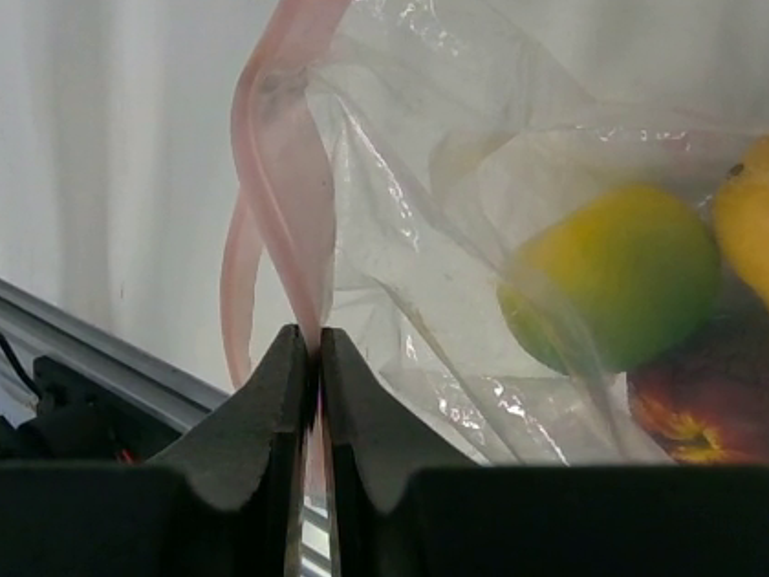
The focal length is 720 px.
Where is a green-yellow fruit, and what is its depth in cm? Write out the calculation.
Position in the image: (628, 268)
Opposite edges: (520, 342), (706, 229)
Span in the image = √((706 − 520)² + (342 − 229)²) = 218 px
True span ≈ 8.0 cm
Depth = focal length × true span / span in the image = 720 × 8.0 / 218 = 26.4 cm
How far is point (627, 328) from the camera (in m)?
0.264
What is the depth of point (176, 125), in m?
0.475
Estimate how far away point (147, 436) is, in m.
0.552
